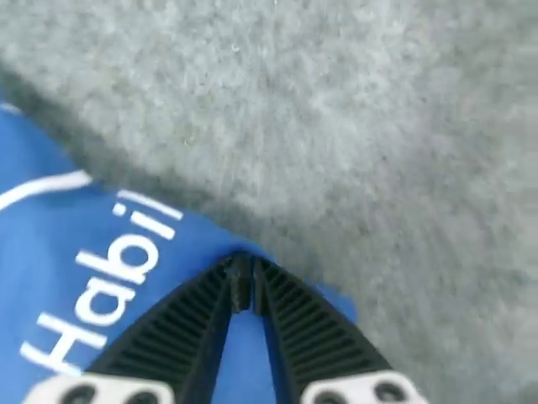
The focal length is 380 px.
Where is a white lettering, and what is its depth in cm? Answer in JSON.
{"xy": [101, 285], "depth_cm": 11.8}
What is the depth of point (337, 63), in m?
0.12
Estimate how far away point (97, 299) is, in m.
0.12
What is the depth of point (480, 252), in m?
0.14
